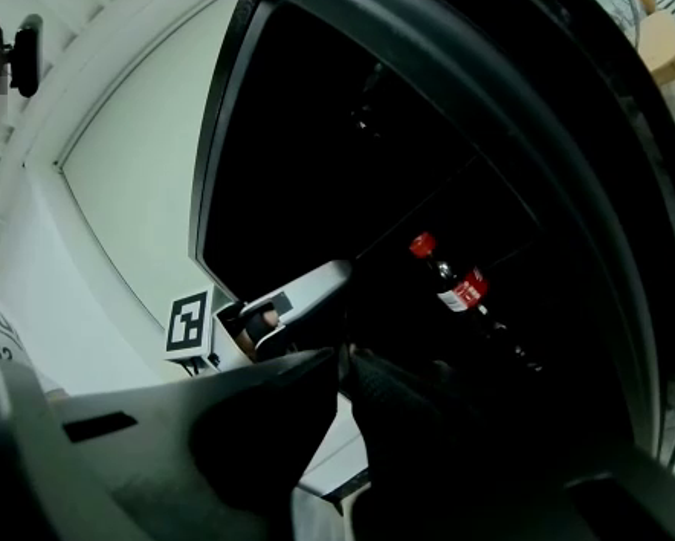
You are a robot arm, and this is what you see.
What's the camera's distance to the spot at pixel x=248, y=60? 9.7 centimetres
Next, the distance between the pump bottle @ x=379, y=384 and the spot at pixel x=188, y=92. I can't see the pump bottle here.
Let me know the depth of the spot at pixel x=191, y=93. 83.3 centimetres
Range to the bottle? 23.7 centimetres
